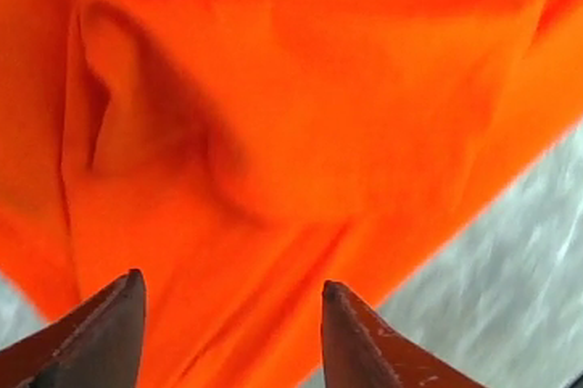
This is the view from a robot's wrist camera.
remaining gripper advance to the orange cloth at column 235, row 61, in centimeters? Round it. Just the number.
7
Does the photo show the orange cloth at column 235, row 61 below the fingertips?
no
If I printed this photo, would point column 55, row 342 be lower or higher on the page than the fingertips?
lower
